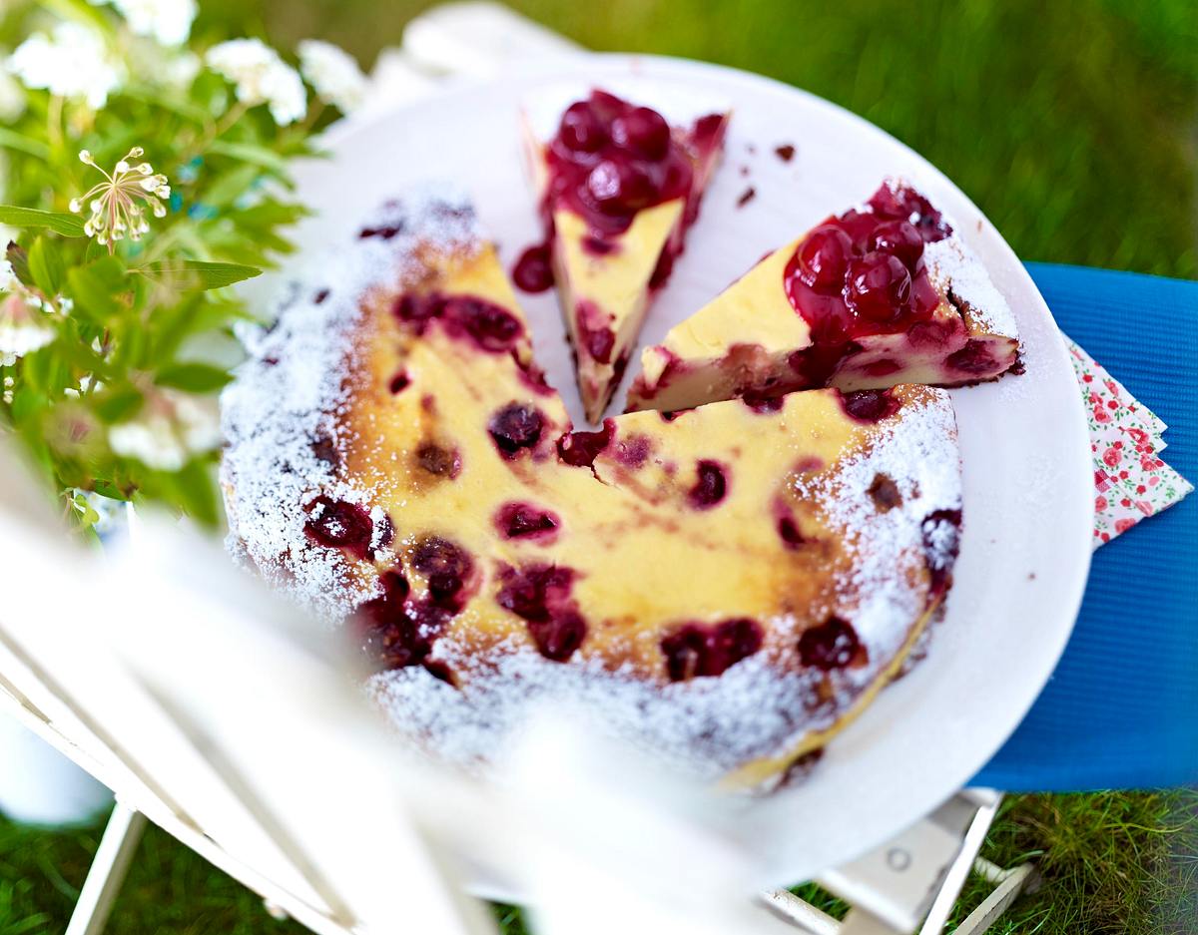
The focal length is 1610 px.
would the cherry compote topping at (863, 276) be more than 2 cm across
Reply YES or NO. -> YES
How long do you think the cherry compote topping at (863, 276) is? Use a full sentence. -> The longest visible dimension of the cherry compote topping at (863, 276) is 7.6 cm.
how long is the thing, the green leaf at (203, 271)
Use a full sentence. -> The longest measurement of the green leaf at (203, 271) is around 3.7 cm.
